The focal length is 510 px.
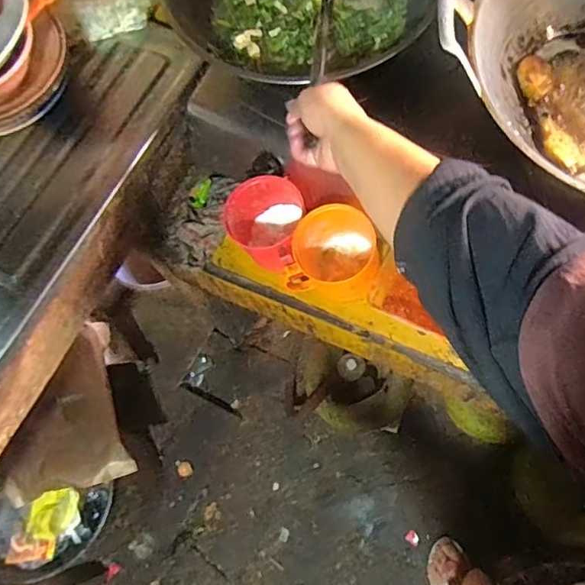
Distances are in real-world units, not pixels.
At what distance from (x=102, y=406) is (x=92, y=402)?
0.021 meters

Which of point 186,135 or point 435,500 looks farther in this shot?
point 435,500

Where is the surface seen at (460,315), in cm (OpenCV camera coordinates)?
(10.4, 1.5, 30.4)

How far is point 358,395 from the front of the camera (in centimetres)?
105.6

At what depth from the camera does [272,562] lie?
1.233 metres

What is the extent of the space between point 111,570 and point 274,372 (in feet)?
2.056

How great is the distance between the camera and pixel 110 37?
2.650ft

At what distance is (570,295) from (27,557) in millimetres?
1185

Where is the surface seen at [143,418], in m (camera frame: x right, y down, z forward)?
(-0.376, 0.328, 1.386)

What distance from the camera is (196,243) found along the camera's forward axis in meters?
0.803

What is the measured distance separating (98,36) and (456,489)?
3.667 ft

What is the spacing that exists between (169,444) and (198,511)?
0.615 feet

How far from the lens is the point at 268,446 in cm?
133.4

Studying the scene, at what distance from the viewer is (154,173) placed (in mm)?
784

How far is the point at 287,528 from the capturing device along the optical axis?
4.093 feet

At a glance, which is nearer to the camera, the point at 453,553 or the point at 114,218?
the point at 114,218

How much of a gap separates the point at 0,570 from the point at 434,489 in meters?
0.936

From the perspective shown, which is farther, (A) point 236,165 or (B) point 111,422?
(B) point 111,422

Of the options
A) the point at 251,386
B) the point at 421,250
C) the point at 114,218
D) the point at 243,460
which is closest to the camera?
the point at 421,250

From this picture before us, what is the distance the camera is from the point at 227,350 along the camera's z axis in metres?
1.478

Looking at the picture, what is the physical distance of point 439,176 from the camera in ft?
1.078

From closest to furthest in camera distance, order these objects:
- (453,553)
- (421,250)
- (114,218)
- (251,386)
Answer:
(421,250)
(114,218)
(453,553)
(251,386)

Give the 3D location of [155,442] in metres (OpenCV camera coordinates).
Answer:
(-0.346, 0.391, 1.378)
